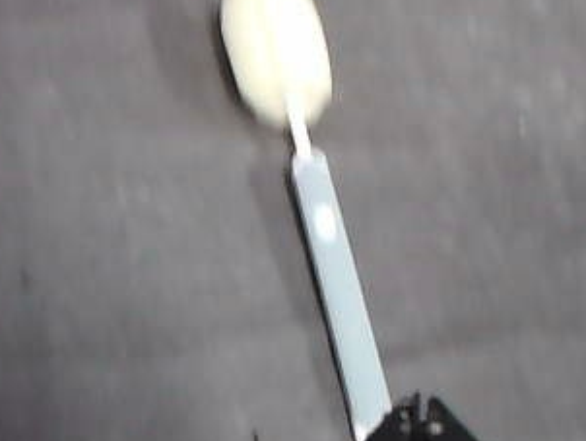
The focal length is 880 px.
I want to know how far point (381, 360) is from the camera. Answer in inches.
That's 16.4 inches.

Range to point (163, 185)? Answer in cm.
Roughly 44.8 centimetres.

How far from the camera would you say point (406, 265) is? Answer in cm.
It's about 45.4 centimetres away.

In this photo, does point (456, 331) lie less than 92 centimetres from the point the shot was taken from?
yes

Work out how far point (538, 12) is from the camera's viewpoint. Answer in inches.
24.2 inches from the camera.

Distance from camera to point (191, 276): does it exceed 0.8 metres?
no

